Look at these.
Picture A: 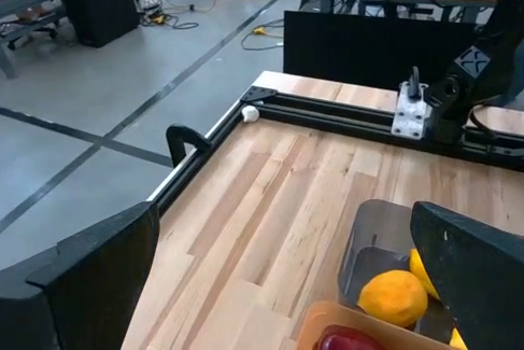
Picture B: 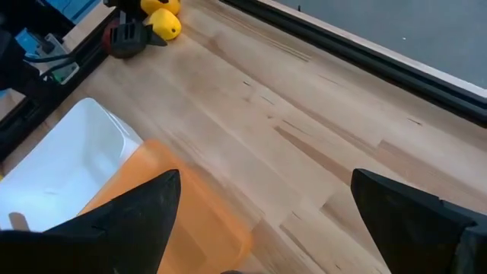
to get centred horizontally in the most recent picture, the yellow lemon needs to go right.
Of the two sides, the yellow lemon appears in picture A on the right.
